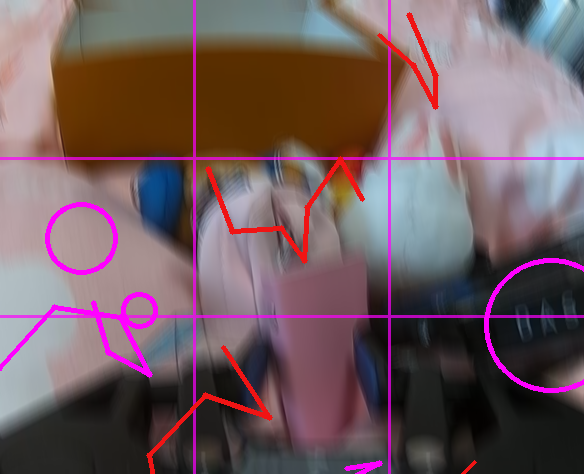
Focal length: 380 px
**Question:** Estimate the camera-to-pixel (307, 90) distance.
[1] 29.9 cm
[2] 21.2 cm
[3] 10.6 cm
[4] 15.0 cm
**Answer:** [1]

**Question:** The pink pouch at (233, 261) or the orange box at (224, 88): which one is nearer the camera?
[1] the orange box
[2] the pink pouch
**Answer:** [2]

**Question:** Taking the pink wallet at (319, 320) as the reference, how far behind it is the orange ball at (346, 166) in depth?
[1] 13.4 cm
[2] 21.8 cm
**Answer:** [2]

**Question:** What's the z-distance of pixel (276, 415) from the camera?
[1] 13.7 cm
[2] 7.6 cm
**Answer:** [1]

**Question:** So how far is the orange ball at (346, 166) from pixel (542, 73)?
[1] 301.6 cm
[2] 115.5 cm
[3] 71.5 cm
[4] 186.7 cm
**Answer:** [3]

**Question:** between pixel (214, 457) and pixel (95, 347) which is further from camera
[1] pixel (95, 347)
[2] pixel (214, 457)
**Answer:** [1]

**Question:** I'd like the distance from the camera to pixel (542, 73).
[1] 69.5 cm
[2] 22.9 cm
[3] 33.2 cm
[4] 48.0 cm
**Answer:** [1]

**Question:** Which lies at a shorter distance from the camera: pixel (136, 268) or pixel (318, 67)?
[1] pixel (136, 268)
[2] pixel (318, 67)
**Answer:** [1]

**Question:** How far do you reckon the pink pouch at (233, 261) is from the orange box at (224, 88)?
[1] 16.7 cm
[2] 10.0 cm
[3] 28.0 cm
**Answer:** [1]

